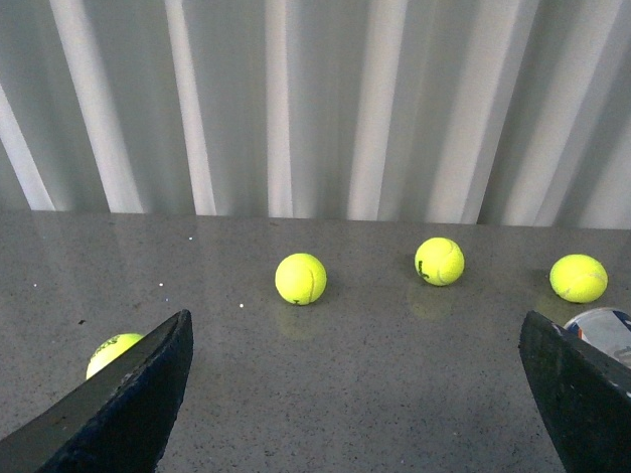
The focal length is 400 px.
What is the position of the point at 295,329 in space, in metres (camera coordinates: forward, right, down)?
(0.492, -0.025, 0.114)

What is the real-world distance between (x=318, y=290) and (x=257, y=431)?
19.3 centimetres

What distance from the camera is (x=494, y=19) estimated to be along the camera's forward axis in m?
0.573

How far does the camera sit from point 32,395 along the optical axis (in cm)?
39.4

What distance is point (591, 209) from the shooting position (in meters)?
0.745

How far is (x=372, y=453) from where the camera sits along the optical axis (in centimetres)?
35.8

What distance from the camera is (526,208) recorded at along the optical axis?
2.379 ft

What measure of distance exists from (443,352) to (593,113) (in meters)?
0.472

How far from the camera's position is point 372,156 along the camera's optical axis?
2.236 ft

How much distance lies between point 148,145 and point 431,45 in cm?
48.8

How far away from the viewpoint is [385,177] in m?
0.705

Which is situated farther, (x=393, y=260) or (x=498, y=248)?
(x=498, y=248)

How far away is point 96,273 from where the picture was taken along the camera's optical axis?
0.575 m

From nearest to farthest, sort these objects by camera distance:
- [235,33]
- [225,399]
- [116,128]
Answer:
1. [225,399]
2. [235,33]
3. [116,128]

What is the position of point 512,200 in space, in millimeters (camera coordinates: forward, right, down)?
(731, 360, -65)

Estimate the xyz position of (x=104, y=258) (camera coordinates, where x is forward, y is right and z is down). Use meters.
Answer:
(0.608, -0.321, 0.033)

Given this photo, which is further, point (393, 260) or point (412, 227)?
point (412, 227)

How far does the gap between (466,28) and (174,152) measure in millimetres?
505

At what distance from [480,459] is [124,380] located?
383 millimetres

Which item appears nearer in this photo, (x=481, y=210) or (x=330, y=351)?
(x=330, y=351)

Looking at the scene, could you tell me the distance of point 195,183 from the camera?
70.4 cm

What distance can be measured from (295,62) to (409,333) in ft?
1.375

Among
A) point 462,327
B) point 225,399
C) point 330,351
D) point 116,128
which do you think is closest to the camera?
point 225,399
